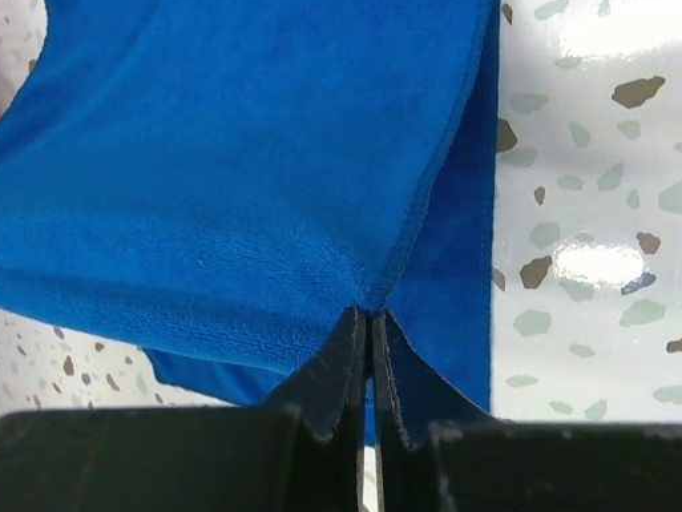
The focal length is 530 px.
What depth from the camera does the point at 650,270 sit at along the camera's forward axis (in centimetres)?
22.5

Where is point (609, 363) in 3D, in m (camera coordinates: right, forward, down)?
(0.132, 0.248, 0.053)

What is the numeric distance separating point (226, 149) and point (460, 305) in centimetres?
14.3

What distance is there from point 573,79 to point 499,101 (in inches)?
1.32

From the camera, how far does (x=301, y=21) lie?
0.26m

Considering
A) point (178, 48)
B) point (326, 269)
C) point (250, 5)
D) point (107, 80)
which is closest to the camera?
point (326, 269)

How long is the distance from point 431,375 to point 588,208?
173mm

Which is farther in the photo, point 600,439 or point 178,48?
point 178,48

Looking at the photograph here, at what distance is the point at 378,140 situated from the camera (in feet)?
0.73

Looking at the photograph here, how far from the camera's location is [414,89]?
0.23m

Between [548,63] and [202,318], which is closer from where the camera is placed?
[202,318]

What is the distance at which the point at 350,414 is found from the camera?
7.9 cm

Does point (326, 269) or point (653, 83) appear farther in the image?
point (653, 83)

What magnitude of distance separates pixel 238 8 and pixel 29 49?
0.723ft

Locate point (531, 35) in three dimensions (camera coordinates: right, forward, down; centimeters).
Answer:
(8.3, 22.3, -9.7)

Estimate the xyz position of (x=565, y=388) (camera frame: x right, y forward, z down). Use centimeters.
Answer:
(11.7, 26.4, 6.9)

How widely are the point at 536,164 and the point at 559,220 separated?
2.8 centimetres

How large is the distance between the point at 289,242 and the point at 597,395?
0.19m

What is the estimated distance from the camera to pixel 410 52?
236mm

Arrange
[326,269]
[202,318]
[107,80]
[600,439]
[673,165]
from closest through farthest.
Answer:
[600,439], [326,269], [202,318], [673,165], [107,80]

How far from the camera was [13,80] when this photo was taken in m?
0.43

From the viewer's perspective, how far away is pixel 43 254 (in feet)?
0.78

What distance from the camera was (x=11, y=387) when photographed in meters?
0.60
